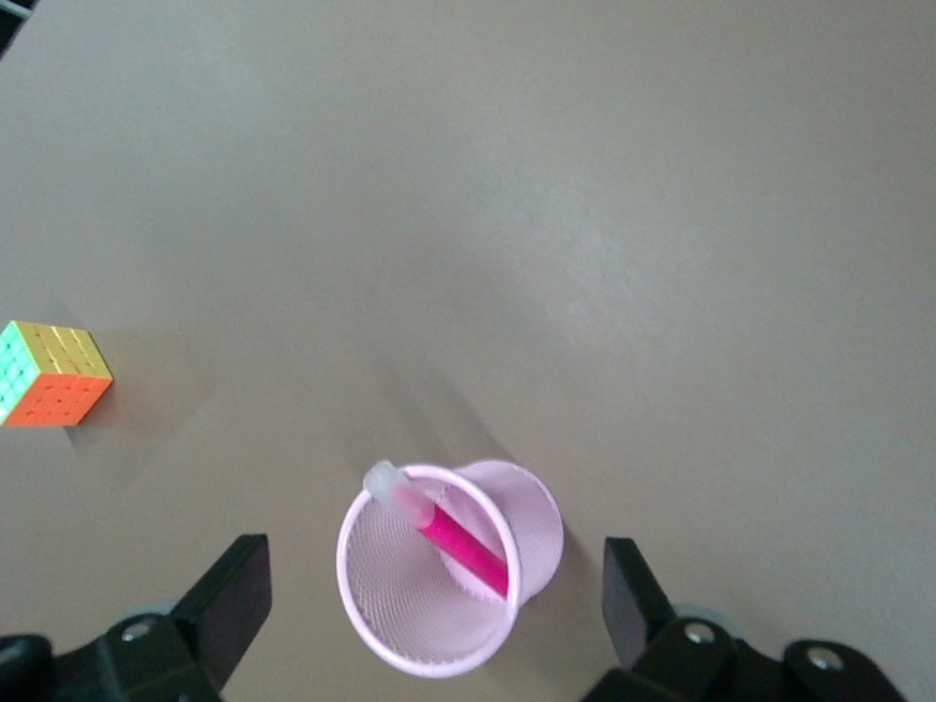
[request] If we only count the gripper's forward direction, how far is the colour cube from the fingertips? Tell me briefly.
[reply] Around 264 mm to go.
[request] If we only count the gripper's forward direction, how far is the pink marker from the fingertips? Tell me briefly.
[reply] Around 109 mm to go.
[request] If we only count the gripper's forward direction, how far is the pale pink cup from the fingertips? Tell me briefly.
[reply] Around 133 mm to go.
[request] Compared with the jaws, is the colour cube on the left or the right? Tell me briefly.
[reply] Confirmed: left.
[request] Should the hand be moved left or right to match up with the pale pink cup? Tell me briefly.
[reply] Easy: right.
